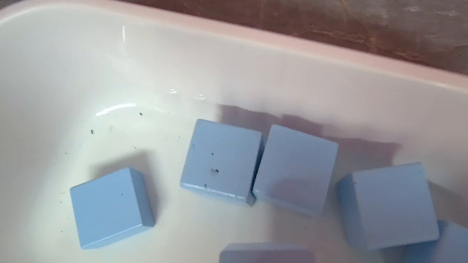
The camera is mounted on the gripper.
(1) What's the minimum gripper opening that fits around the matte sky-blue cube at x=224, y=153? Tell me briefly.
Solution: Edge to edge, the matte sky-blue cube at x=224, y=153 spans 30 millimetres.
